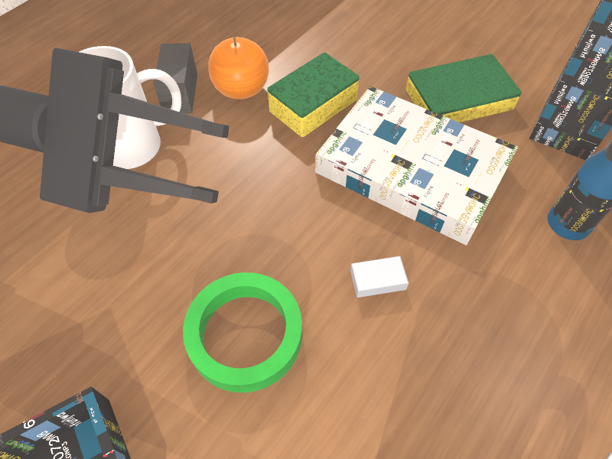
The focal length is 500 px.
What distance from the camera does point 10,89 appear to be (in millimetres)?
424

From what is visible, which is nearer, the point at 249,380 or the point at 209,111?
the point at 249,380

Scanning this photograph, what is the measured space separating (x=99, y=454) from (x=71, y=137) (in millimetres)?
257

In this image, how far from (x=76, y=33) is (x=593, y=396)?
74.4 centimetres

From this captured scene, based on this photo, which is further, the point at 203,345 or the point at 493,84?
the point at 493,84

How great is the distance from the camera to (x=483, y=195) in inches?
19.94

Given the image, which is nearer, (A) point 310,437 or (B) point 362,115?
(A) point 310,437

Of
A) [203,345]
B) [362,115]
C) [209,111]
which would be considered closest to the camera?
[203,345]

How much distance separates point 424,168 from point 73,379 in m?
0.389

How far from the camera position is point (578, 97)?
518mm

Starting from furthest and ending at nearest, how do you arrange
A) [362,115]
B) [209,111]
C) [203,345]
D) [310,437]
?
[209,111]
[362,115]
[203,345]
[310,437]

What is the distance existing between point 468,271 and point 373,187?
12.6 cm

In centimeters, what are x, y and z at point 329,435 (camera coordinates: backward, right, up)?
(-41.5, 1.9, -17.0)

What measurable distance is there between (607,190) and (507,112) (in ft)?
0.650

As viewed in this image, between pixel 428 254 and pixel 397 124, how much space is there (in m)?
0.153

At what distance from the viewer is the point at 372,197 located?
539 millimetres

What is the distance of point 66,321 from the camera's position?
0.469 meters

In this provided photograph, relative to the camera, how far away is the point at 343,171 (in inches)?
20.93

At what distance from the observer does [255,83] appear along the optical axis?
1.928 feet

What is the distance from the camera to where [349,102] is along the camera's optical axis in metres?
0.613

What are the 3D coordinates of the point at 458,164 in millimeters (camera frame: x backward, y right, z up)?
(-528, 160, 68)

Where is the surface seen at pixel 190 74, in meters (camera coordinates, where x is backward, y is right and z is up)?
(-0.604, -0.139, 0.185)

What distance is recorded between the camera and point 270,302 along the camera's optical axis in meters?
0.476
